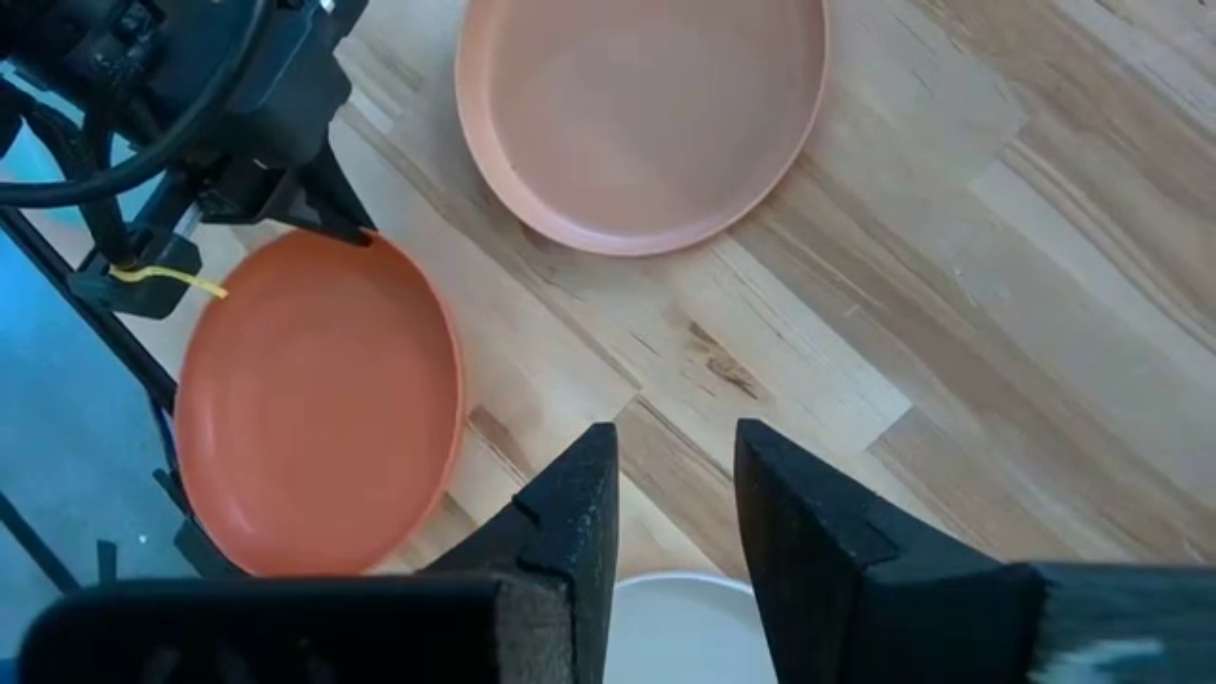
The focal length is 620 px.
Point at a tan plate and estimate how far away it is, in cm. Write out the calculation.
Pixel: (639, 101)
Opposite edges: (464, 127), (810, 127)
Size in pixels = 810 - 464 = 346 px
Real size ~ 17.8 cm
Depth = focal length * real size / size in pixels = 620 * 17.8 / 346 = 31.9 cm
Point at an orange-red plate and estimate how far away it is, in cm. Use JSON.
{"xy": [323, 398], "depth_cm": 35.7}
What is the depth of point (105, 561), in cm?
166.7
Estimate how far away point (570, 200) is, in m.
0.333
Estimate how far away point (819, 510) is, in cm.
7.2
